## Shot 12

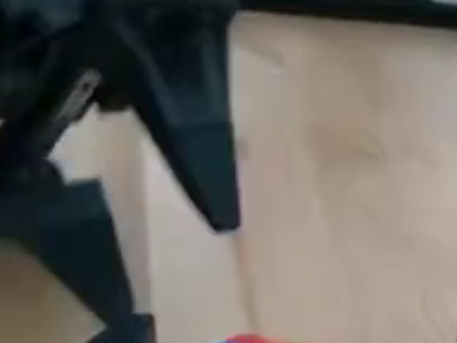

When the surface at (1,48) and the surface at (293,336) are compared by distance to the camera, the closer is the surface at (1,48).
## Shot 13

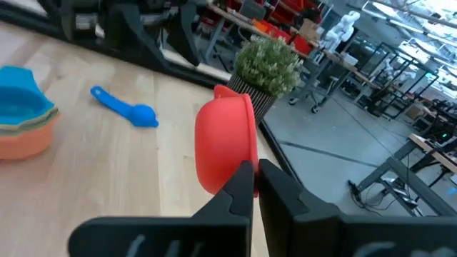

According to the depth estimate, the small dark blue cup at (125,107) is 0.44 m from the camera.
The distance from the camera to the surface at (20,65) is 0.40 m.
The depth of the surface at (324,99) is 4.26 m.
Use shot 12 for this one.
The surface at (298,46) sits 0.52 m from the camera.
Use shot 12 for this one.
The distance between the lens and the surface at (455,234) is 0.40 m.
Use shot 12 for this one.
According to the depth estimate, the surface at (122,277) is 0.30 m from the camera.
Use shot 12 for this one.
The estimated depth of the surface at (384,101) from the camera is 0.48 m.
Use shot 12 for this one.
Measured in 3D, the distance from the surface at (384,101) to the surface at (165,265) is 0.20 m.
